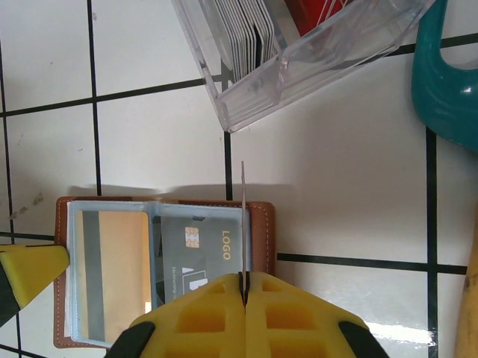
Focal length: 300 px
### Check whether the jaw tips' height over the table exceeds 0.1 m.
No

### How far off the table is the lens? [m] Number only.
0.154

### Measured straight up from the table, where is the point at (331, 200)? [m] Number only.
0.000

